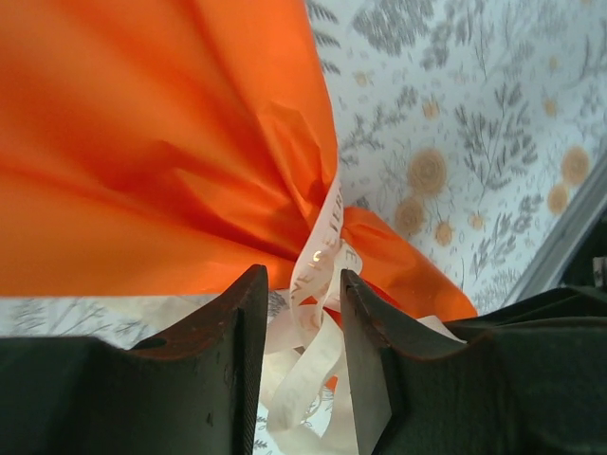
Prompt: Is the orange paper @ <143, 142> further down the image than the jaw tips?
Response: no

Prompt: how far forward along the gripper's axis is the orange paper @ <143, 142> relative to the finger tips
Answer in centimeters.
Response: 7.8

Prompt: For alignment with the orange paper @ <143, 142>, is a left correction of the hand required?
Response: yes

